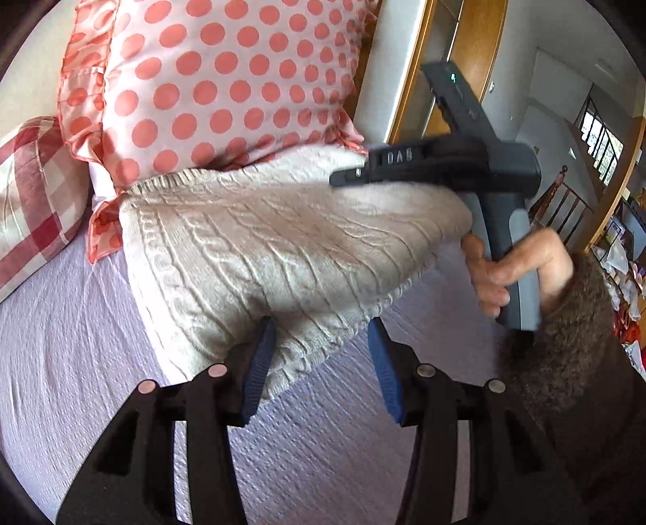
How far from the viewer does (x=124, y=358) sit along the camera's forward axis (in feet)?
0.38

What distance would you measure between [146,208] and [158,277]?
0.10 meters

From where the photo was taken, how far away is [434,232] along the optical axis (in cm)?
14.1

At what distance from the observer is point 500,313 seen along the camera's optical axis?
0.14 meters

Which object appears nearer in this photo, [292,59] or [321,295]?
[321,295]

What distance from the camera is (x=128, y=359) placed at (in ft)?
0.39

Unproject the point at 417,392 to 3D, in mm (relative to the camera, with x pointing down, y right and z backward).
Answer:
(41, 30, -67)

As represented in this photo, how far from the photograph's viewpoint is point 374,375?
0.505ft

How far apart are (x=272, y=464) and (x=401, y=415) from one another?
89 millimetres

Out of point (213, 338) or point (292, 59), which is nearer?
point (213, 338)

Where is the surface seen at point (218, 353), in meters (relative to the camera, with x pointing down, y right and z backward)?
(0.041, -0.047, -0.102)

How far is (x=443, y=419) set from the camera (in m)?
0.05

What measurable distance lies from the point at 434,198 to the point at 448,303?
11.5 centimetres

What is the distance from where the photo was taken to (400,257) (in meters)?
0.14

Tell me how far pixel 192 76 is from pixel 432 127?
159.3 cm

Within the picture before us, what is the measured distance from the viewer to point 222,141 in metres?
0.24

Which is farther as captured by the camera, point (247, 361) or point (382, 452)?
point (382, 452)

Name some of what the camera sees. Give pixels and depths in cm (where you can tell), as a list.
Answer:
- polka-dot pillow [226,81]: 20.4 cm
- lilac bedsheet [81,364]
- cream cable-knit sweater [263,250]
- red-and-white checked pillow [32,202]
